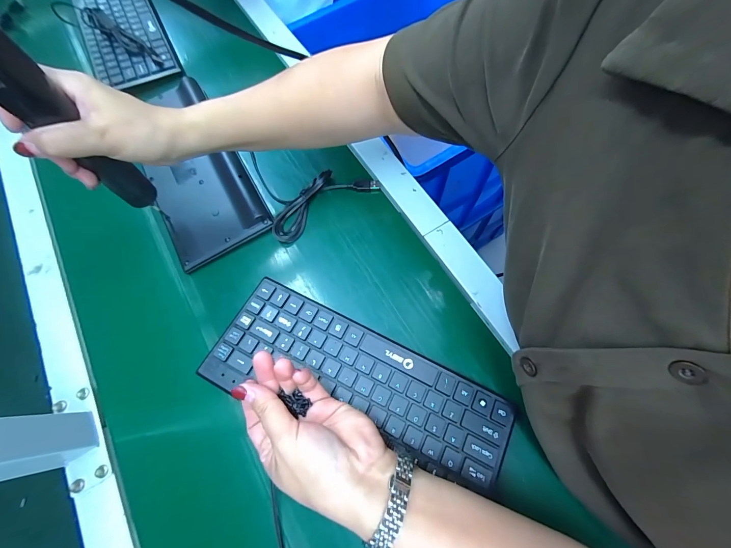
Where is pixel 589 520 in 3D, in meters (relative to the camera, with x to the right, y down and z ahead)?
(0.187, 0.206, 0.262)

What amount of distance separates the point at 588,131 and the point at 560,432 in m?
0.209

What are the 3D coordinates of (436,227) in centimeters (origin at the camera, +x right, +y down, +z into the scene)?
(8.8, -5.7, 38.8)

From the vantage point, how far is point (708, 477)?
149 millimetres

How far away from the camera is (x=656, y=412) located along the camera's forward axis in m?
0.163

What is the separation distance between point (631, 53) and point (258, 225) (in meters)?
0.358

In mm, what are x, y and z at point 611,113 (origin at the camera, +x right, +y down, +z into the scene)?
(130, -85, 166)

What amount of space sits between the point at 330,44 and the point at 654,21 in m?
0.651

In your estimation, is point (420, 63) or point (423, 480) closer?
point (423, 480)

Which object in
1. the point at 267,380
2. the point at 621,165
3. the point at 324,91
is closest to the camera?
the point at 621,165

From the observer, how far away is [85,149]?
0.844ft

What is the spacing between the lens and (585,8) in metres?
0.162

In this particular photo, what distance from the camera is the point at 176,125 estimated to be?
0.289m

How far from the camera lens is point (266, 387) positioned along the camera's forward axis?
25.3 cm

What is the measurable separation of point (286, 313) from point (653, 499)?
314 mm

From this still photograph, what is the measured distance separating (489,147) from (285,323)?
0.261 metres

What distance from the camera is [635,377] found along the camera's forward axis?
16.8cm

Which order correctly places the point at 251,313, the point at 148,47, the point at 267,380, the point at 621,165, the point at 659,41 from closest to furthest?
the point at 659,41, the point at 621,165, the point at 267,380, the point at 251,313, the point at 148,47

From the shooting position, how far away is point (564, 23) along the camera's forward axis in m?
0.170

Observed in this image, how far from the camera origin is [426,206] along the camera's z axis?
15.73 inches

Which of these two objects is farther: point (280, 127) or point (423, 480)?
point (280, 127)

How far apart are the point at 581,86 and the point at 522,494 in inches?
12.67

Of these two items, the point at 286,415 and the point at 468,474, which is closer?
the point at 286,415
